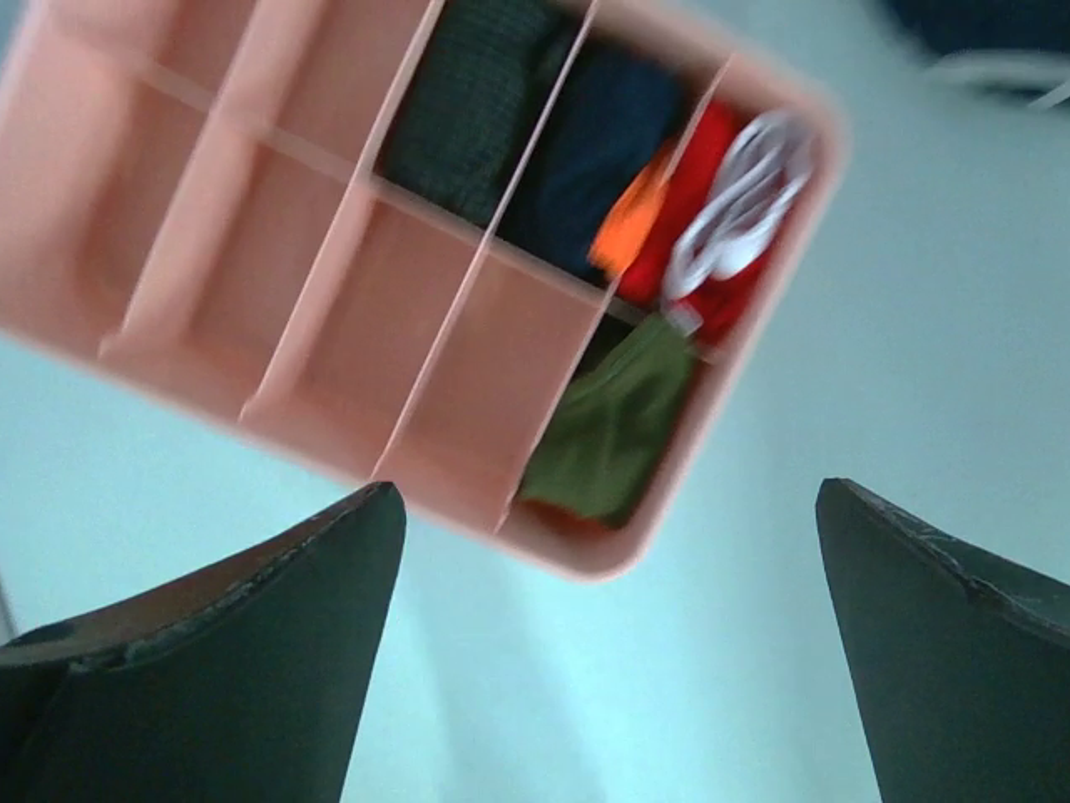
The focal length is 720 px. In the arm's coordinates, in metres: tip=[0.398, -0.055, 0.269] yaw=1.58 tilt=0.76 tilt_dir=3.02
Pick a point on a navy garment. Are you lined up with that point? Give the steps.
Navy garment: at (617, 116)
Where the gripper would land if it went straight down: (560, 395)
Gap right in the picture ≈ 0.025 m
Gap up in the picture ≈ 0.123 m
Picture right, in the arm's axes = (cos(yaw), sin(yaw)) = (cos(1.58), sin(1.58)) = (-0.009, 1.000)
Picture up, in the arm's axes = (-sin(yaw), cos(yaw)) = (-1.000, -0.009)
Move = gap right · picture right + gap up · picture up = 0.025 · (-0.009, 1.000) + 0.123 · (-1.000, -0.009) = (-0.123, 0.024) m
New position = tip + move = (0.398, -0.055) + (-0.123, 0.024) = (0.275, -0.031) m
Distance to move = √((-0.123)² + 0.024²) = 0.125 m
Lined up (within 0.02 m)? 0.125 ≥ 0.02, so no
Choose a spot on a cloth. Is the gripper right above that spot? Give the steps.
Cloth: at (592, 464)
Where the gripper would land if it went straight down: (560, 395)
Gap right in the picture ≈ 0.014 m
Gap up in the picture ≈ -0.031 m
Picture right, in the arm's axes = (cos(yaw), sin(yaw)) = (cos(1.58), sin(1.58)) = (-0.009, 1.000)
Picture up, in the arm's axes = (-sin(yaw), cos(yaw)) = (-1.000, -0.009)
Move = gap right · picture right + gap up · picture up = 0.014 · (-0.009, 1.000) + (-0.031) · (-1.000, -0.009) = (0.031, 0.014) m
New position = tip + move = (0.398, -0.055) + (0.031, 0.014) = (0.429, -0.041) m
Distance to move = √(0.031² + 0.014²) = 0.034 m
Lined up (within 0.02 m)? 0.034 ≥ 0.02, so no
